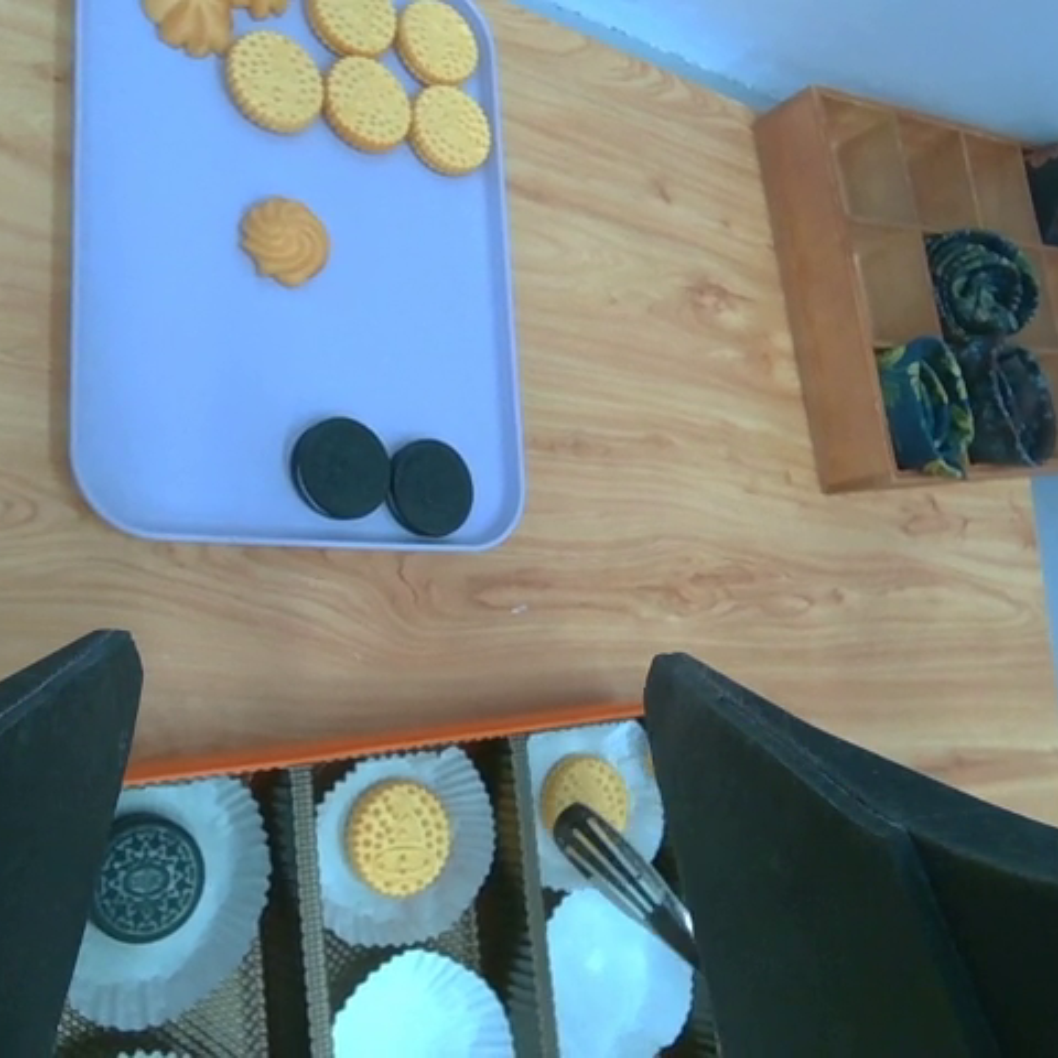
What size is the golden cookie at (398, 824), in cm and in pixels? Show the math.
Actual size ≈ 4.8 cm
Endpoints: (398, 781), (398, 895)
Size in the image = 895 − 781 = 114 px
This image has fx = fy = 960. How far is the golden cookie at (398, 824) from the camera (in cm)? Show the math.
Depth = focal length × actual size / size in the image = 960 × 4.8 / 114 = 40.4 cm
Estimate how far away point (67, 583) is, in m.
0.372
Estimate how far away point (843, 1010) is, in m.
0.081
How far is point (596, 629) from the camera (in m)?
0.504
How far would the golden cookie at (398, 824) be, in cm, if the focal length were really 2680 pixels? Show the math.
Depth = focal length × actual size / size in the image = 2680 × 4.8 / 114 = 112.8 cm
